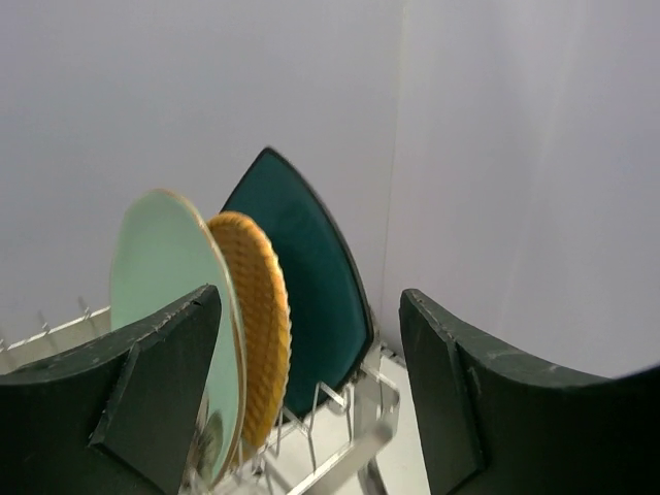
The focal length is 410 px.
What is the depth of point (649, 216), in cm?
47.2
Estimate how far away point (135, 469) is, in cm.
8.7
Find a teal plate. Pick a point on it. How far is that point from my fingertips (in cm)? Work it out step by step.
Where the fingertips would meet: pixel (307, 297), depth ≈ 14.9 cm
Teal plate: pixel (331, 315), depth ≈ 26.2 cm
Ahead = object depth - fingertip depth = 26.2 - 14.9 = 11.3 cm
Right of the fingertips ≈ 1.1 cm
Down from the fingertips ≈ 2.4 cm
Distance = sqrt(ahead^2 + right^2 + down^2) = sqrt(11.3^2 + 1.1^2 + 2.4^2) = 11.6 cm
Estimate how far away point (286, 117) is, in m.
0.54
